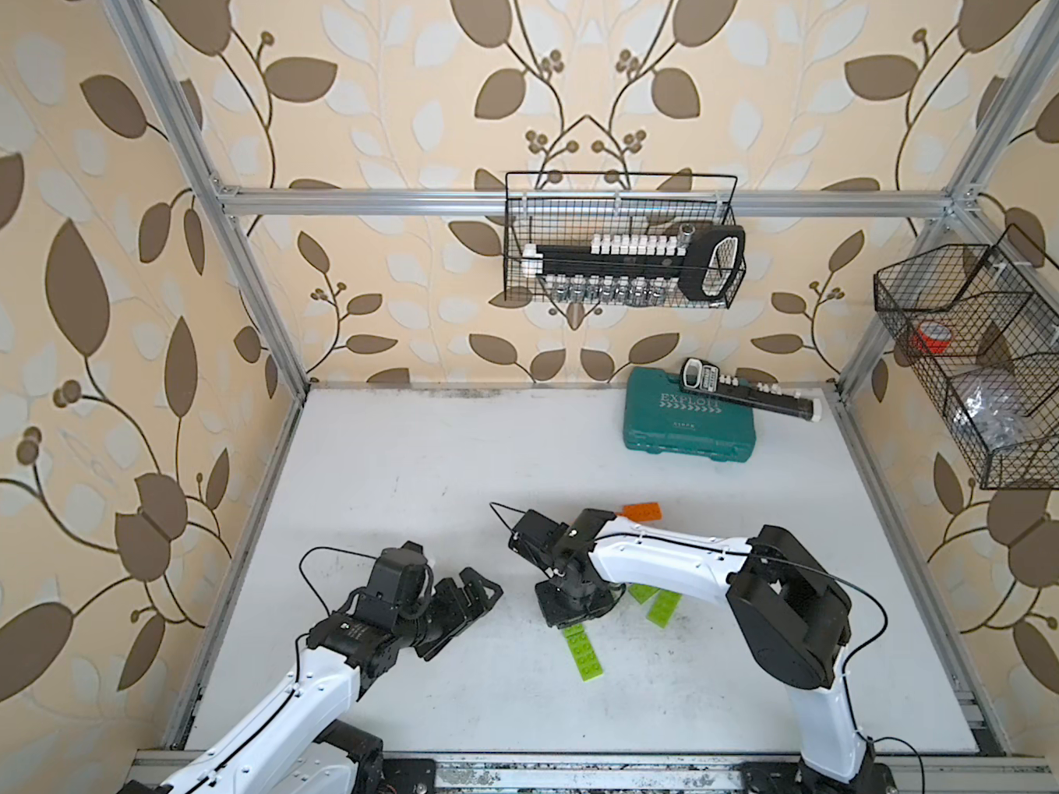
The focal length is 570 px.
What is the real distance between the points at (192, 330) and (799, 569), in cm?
91.7
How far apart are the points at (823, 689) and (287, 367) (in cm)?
111.2
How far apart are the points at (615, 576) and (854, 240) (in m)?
0.774
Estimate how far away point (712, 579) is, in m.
0.535
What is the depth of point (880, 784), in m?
0.756
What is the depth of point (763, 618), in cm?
49.4
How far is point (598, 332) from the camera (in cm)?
114.9
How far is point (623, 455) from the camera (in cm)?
111.9
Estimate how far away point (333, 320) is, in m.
1.143
